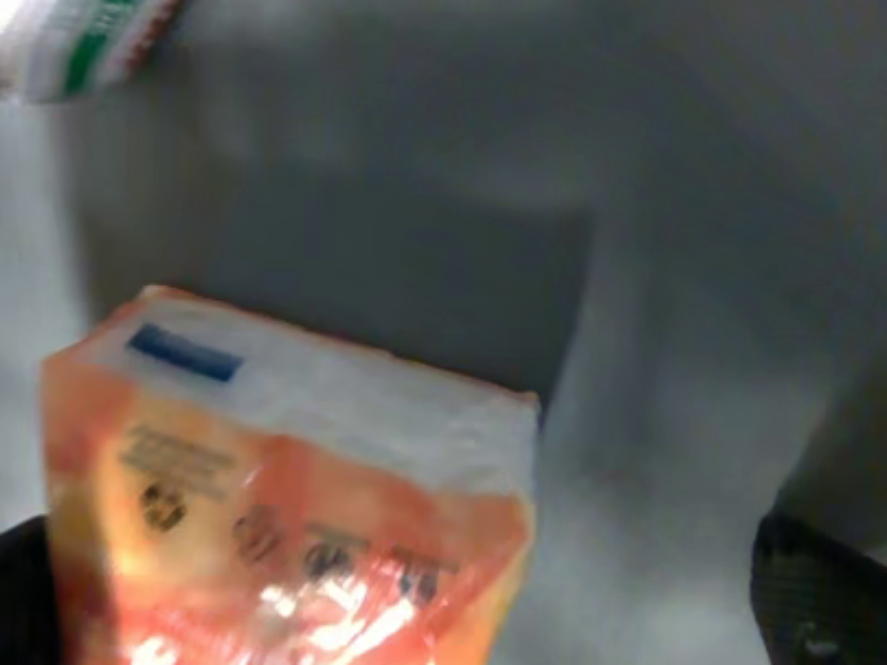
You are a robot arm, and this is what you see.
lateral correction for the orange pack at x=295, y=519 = left
